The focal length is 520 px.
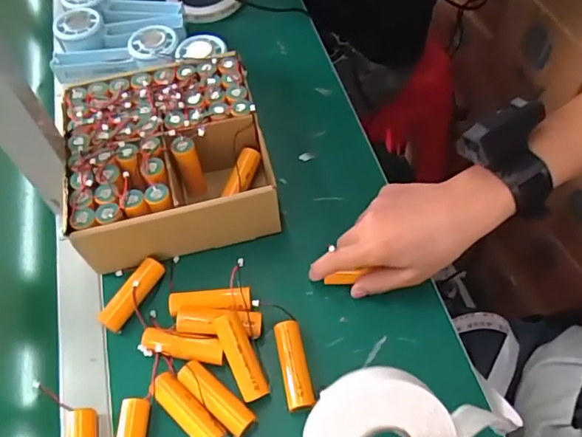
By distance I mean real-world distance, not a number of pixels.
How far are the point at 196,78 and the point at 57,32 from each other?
0.207 m

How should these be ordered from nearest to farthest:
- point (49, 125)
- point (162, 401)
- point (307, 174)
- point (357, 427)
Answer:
point (357, 427)
point (162, 401)
point (49, 125)
point (307, 174)

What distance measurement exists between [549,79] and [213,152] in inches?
21.96

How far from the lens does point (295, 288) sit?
1.589 feet

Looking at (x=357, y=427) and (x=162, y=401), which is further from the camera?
(x=162, y=401)

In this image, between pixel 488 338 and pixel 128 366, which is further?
pixel 488 338

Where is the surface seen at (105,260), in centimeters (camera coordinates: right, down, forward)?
(-17.0, 3.9, 48.1)

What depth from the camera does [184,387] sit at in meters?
0.426

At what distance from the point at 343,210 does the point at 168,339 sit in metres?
0.211

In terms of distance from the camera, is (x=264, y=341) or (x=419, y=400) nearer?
(x=419, y=400)

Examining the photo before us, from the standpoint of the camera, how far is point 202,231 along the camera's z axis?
47.6 cm

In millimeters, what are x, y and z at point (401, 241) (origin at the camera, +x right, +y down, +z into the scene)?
(89, 19, 424)

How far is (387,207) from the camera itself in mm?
445

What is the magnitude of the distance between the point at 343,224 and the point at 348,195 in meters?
0.034

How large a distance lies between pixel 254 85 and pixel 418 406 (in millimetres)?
431

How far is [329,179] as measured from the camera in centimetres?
55.3

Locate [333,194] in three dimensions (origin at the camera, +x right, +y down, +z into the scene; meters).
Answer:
(0.044, -0.025, 0.540)

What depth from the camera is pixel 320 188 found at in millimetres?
545

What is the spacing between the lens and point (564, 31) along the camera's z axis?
0.738 meters

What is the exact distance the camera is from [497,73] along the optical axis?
3.035 feet

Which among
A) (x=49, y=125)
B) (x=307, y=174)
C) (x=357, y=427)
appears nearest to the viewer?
(x=357, y=427)

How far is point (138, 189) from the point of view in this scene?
0.464 m

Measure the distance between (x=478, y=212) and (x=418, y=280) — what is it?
7.4cm
